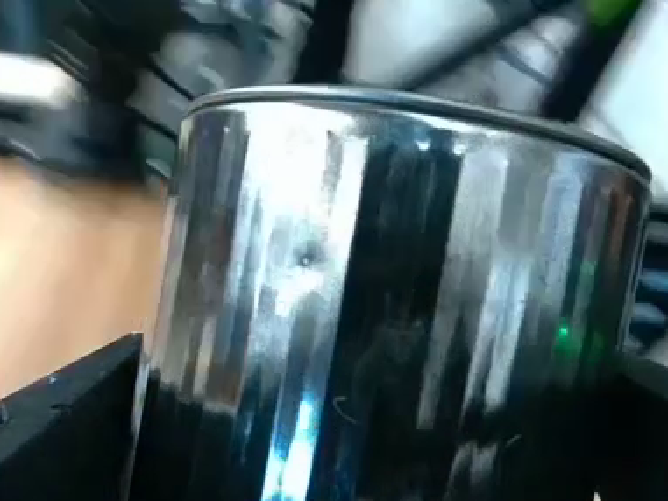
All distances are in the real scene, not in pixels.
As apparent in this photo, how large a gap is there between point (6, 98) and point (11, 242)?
19.2cm

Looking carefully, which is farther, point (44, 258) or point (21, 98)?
point (21, 98)

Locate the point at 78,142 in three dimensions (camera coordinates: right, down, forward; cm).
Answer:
(-21.5, -9.0, 46.7)

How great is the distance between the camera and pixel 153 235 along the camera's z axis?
17.47 inches

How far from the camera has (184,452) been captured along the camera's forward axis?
0.074m

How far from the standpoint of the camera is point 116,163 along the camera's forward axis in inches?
18.88

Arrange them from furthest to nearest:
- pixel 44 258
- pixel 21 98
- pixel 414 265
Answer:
pixel 21 98
pixel 44 258
pixel 414 265

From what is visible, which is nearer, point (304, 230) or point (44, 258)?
point (304, 230)

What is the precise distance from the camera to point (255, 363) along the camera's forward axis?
0.071 metres

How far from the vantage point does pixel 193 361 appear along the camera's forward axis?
76mm

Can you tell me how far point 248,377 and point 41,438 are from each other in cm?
2.7

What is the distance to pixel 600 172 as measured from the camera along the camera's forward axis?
7.4 centimetres

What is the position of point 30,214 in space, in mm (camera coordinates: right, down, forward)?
(-237, -28, 431)

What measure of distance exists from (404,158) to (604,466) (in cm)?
6.4

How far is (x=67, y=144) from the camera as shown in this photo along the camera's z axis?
47.2 cm

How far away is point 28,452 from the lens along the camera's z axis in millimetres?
66

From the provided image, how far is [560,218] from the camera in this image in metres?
0.072

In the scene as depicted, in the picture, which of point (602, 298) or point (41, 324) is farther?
point (41, 324)

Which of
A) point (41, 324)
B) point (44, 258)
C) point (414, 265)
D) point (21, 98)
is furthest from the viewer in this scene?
point (21, 98)

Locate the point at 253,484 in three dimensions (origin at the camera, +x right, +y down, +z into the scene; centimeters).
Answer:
(-1.0, 3.0, 7.0)

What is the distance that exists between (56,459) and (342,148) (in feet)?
0.181

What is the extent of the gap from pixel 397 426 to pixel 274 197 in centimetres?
3.2

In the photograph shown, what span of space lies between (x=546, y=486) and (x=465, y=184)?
0.138ft
